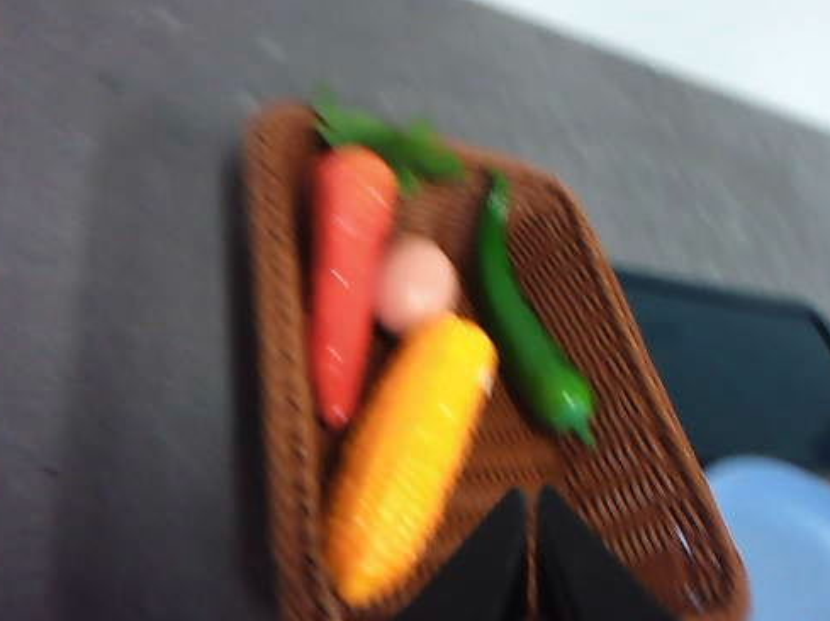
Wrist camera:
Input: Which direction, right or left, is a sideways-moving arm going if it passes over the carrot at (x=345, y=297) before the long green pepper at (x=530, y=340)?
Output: right
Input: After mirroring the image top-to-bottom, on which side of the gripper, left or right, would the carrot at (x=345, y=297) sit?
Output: left
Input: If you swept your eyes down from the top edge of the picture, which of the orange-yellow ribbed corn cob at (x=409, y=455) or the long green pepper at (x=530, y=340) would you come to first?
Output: the long green pepper
